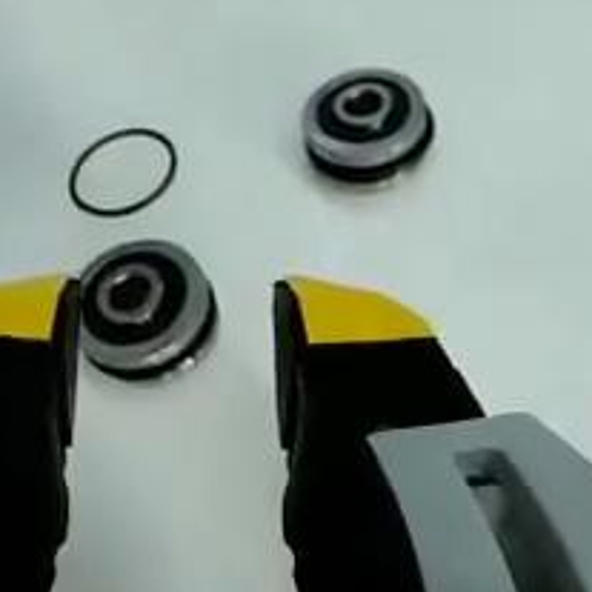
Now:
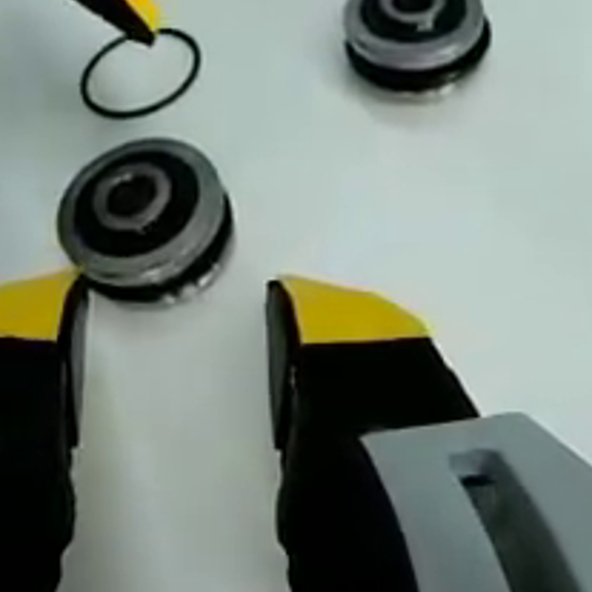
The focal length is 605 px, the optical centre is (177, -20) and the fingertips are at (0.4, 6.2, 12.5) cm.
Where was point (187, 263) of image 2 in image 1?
[182, 346]
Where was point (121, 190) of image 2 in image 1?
[120, 288]
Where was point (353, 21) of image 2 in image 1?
[310, 124]
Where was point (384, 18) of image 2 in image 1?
[338, 122]
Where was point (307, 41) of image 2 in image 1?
[270, 137]
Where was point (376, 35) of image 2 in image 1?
[332, 138]
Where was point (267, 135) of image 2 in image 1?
[240, 226]
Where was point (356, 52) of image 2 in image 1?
[314, 153]
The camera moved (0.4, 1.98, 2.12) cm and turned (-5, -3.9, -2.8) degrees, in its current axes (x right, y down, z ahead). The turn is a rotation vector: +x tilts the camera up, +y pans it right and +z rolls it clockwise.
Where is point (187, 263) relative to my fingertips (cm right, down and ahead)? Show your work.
Same point in image 1: (182, 346)
Lens distortion: too large to triangulate
Estimated depth: about 12.2 cm
Right of the camera: about 0.2 cm
Down from the camera: about 6.2 cm
Offset = (right, down, depth) - fingertips = (0.2, 6.2, 12.2) - (0.4, 6.2, 12.5) = (-0.2, 0.0, -0.3) cm
If I closed now, would that point be between the fingertips? yes
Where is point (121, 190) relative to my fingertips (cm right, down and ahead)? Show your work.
Same point in image 1: (120, 288)
Lens distortion: too large to triangulate
Estimated depth: about 13.7 cm
Right of the camera: about -1.3 cm
Down from the camera: about 5.0 cm
Offset = (right, down, depth) - fingertips = (-1.3, 5.0, 13.7) - (0.4, 6.2, 12.5) = (-1.7, -1.2, 1.2) cm
If I closed now, would that point be between the fingertips? maybe
